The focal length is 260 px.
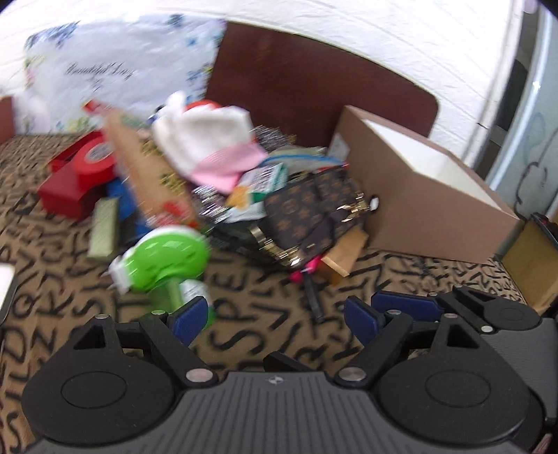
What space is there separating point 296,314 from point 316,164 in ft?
0.515

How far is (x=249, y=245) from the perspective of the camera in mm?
265

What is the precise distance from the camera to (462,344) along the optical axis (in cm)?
6.9

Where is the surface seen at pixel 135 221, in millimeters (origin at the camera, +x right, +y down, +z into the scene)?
(-144, -15, 240)

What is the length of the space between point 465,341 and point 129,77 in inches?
23.04

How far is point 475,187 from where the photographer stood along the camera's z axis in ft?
1.391

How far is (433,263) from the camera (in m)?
0.348

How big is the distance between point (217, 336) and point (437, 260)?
35.5 cm

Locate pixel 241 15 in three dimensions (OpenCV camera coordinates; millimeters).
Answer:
(-63, -423, 357)

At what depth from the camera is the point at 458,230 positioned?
311mm

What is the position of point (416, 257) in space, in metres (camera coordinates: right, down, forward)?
(0.213, 0.031, 0.346)

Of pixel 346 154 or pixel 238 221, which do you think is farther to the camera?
pixel 346 154

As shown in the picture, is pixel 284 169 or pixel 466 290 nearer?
pixel 466 290

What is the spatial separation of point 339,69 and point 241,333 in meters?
0.483

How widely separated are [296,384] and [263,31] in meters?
0.511

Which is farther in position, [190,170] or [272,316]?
[190,170]

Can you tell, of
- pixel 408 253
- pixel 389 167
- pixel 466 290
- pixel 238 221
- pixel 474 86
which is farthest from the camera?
pixel 474 86

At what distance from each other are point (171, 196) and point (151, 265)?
0.080 meters

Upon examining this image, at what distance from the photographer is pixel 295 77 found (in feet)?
1.393

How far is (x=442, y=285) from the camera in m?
0.312

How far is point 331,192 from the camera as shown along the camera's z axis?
275 mm

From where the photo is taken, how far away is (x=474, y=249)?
0.348 m

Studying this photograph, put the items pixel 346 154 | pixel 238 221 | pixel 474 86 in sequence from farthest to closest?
pixel 474 86 > pixel 346 154 > pixel 238 221
